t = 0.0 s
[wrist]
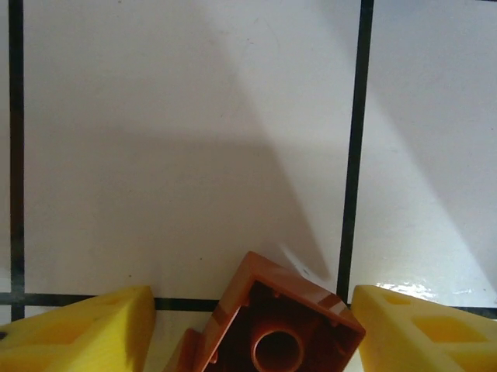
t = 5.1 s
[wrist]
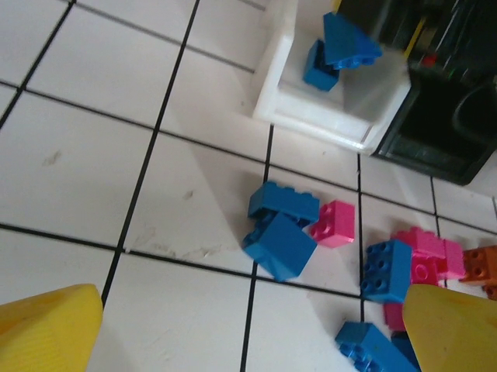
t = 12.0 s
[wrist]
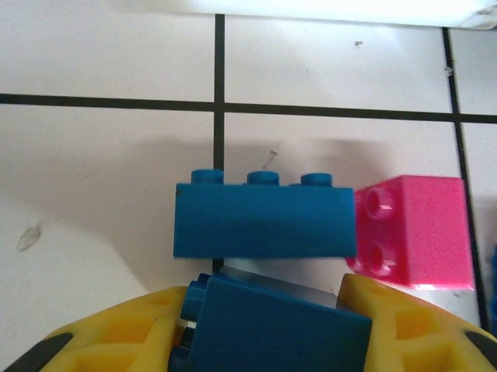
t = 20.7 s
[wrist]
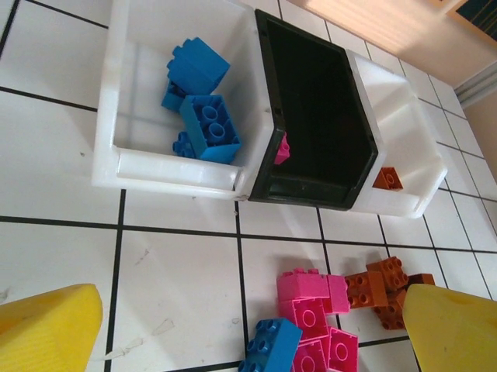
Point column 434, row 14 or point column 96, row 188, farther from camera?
Point column 434, row 14.
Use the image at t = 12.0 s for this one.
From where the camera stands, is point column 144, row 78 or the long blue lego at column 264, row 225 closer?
The long blue lego at column 264, row 225.
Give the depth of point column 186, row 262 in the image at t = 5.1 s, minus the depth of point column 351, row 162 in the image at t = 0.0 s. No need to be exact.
5 inches.
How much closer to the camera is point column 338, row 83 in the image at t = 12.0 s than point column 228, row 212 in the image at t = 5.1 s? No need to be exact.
5 inches.
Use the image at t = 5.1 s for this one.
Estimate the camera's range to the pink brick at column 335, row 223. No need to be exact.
9 inches.
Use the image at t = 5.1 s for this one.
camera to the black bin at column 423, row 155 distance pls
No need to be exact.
12 inches.
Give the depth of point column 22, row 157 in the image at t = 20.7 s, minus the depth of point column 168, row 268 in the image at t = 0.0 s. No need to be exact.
5 inches.
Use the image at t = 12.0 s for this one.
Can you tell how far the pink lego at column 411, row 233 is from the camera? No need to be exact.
3 inches.
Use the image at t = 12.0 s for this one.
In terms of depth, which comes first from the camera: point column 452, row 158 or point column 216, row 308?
Point column 216, row 308.
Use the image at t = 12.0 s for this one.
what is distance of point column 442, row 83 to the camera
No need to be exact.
5 inches.
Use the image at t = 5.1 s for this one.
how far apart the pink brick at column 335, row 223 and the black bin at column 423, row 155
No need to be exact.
5 inches.
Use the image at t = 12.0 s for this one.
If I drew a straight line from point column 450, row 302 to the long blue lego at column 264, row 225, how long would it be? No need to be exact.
3 inches.
